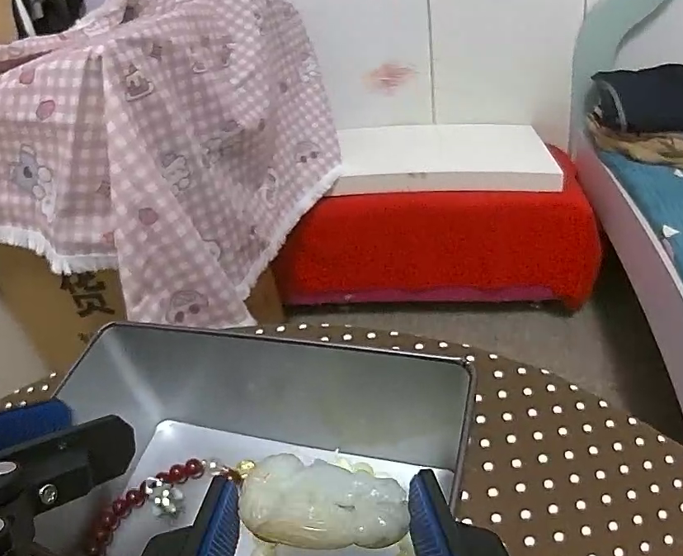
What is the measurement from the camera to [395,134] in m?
1.293

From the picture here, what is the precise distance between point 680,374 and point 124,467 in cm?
84.9

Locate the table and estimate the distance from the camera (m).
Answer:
(616, 503), 0.169 m

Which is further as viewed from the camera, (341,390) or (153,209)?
(153,209)

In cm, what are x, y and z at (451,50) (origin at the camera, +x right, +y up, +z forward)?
(28.3, 59.5, 121.2)

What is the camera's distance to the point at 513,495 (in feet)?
0.589

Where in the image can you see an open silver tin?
[261, 381]

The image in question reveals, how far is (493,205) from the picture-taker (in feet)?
3.522

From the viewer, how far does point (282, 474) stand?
4.58 inches

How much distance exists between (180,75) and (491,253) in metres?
0.772

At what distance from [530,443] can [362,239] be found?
969mm

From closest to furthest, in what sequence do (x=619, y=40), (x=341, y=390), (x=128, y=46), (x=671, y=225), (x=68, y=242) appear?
(x=341, y=390)
(x=128, y=46)
(x=68, y=242)
(x=671, y=225)
(x=619, y=40)

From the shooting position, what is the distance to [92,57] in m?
0.550

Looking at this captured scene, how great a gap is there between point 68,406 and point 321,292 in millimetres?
1104

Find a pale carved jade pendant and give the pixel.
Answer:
(318, 501)

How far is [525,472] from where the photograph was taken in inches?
7.37

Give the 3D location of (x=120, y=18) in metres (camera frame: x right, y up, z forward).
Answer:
(-0.508, 0.644, 1.030)

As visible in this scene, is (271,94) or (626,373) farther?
(626,373)

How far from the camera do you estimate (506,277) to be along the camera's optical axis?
1179 millimetres

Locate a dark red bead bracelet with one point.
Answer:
[130, 503]

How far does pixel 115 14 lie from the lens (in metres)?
1.022
